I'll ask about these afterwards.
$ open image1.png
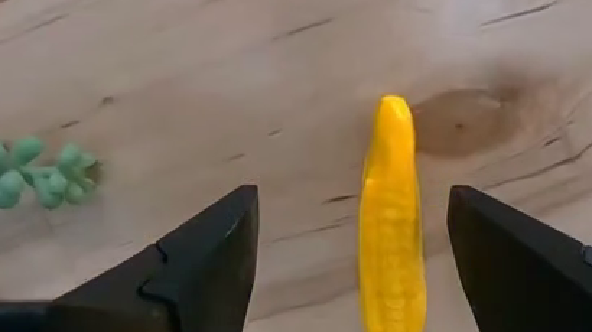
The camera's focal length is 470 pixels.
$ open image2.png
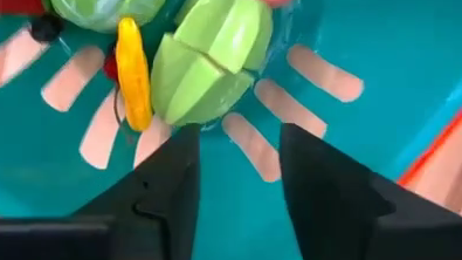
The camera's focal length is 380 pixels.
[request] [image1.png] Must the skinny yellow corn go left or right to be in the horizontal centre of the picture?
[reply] left
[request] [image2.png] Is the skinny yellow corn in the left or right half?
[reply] left
